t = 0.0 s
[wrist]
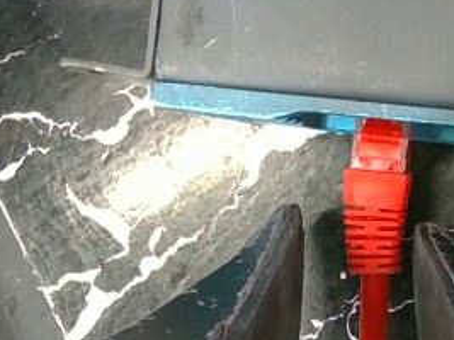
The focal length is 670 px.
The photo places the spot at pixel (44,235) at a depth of 188 mm.
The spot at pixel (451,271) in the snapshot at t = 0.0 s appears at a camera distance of 105 mm.
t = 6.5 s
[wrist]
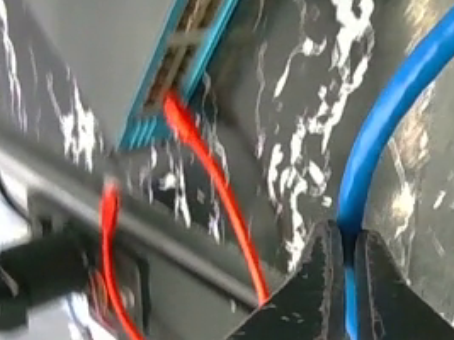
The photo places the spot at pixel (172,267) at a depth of 525 mm.
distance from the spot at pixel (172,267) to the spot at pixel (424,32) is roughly 298 mm
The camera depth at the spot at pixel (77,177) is 621 mm.
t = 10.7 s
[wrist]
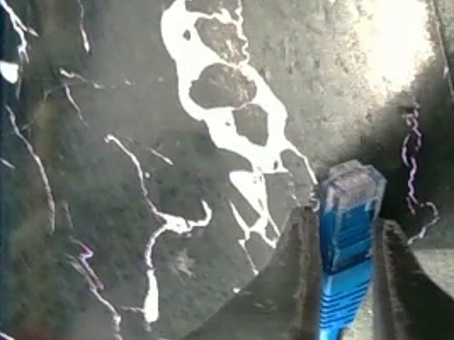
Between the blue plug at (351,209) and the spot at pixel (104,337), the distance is 110 mm.
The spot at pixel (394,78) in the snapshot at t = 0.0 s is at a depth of 111 mm.
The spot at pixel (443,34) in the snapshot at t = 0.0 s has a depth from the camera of 108 mm.
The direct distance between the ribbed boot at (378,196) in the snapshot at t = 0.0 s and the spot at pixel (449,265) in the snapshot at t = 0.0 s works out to 30 mm.
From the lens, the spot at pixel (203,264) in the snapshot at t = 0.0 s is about 171 mm away.
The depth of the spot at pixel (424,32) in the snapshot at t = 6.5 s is 294 mm.
